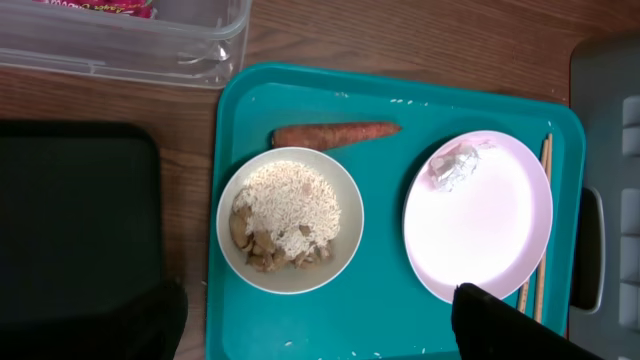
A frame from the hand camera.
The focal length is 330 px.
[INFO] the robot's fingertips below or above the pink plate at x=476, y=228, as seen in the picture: below
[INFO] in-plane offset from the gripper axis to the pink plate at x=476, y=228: 6.8 inches right; 5.2 inches down
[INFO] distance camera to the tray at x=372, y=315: 13.2 inches
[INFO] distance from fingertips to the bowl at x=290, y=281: 7.4 inches
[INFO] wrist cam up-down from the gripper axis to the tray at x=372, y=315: 7.9 inches down
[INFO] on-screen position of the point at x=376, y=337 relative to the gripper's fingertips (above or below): below
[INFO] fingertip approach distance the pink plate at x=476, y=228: 9.0 inches
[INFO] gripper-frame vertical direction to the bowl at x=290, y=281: down
